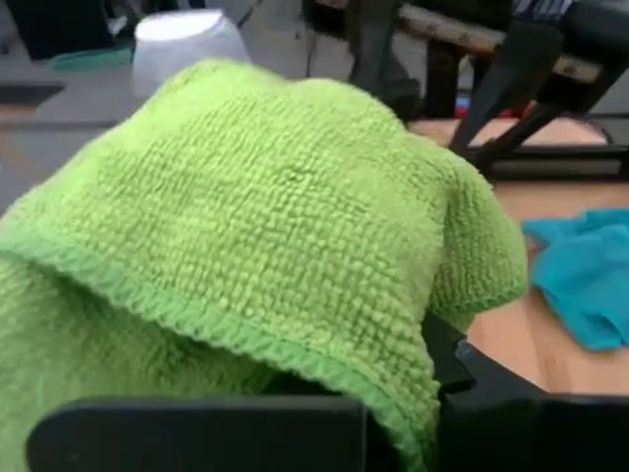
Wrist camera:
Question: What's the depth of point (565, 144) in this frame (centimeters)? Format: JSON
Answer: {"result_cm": 63.8}

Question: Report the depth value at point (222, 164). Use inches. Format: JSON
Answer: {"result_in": 3.1}

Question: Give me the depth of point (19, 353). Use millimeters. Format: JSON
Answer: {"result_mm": 75}

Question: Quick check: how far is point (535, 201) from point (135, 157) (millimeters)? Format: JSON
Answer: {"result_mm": 606}

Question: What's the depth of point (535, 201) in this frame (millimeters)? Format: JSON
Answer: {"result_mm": 578}

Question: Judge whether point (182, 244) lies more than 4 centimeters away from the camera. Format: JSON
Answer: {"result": true}

